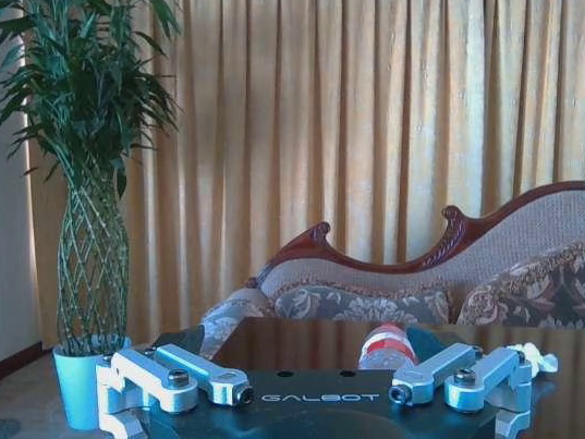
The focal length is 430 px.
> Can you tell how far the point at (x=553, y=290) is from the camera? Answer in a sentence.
The point at (x=553, y=290) lies at roughly 1.6 m from the camera.
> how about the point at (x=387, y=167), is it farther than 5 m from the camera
No.
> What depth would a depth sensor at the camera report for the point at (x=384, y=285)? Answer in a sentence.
The point at (x=384, y=285) is at a depth of 1.8 m.
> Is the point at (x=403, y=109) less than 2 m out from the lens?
No.
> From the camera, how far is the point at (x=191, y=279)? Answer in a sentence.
In camera coordinates, the point at (x=191, y=279) has a depth of 2.5 m.
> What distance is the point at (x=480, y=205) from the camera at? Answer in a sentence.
From the look of it, the point at (x=480, y=205) is 2.3 m from the camera.
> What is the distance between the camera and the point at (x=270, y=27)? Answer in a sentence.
The distance between the lens and the point at (x=270, y=27) is 2.4 m.
